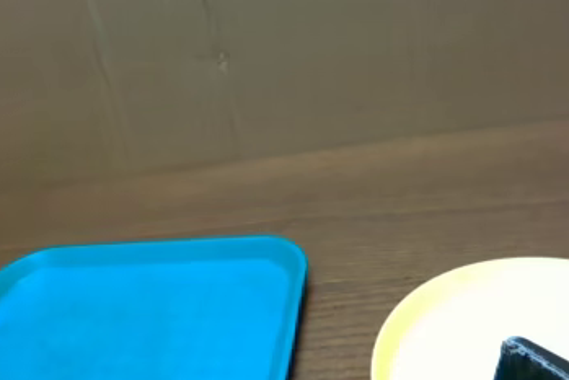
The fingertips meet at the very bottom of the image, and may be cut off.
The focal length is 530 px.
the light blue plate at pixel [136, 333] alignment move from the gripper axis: 8 cm to the left and 20 cm down
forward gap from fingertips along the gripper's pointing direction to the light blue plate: 24 cm
